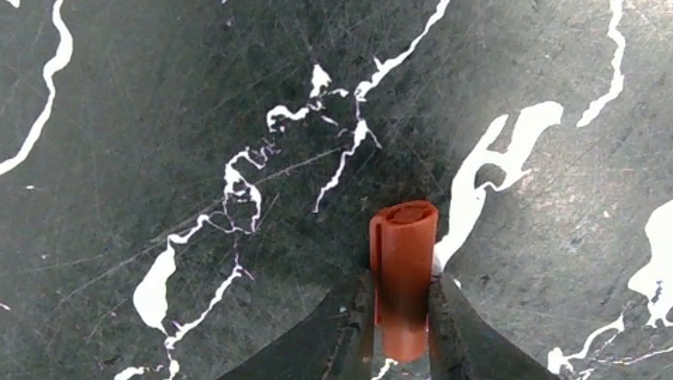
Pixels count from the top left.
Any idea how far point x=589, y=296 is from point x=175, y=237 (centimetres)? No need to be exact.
10 centimetres.
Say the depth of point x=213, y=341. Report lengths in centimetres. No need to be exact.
16 centimetres.
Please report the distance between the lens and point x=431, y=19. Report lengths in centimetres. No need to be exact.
12 centimetres.
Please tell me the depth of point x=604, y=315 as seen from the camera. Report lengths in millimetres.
147 millimetres.
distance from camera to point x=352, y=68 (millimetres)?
122 millimetres.
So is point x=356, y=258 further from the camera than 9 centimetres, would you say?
Yes.
